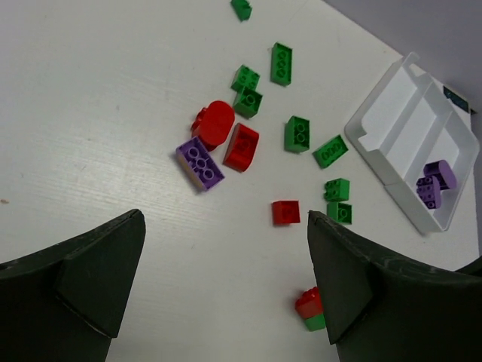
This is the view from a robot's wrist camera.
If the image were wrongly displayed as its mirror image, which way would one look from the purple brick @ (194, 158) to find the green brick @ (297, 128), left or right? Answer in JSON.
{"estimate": "left"}
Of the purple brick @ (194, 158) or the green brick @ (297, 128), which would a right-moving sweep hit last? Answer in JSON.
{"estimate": "the green brick"}
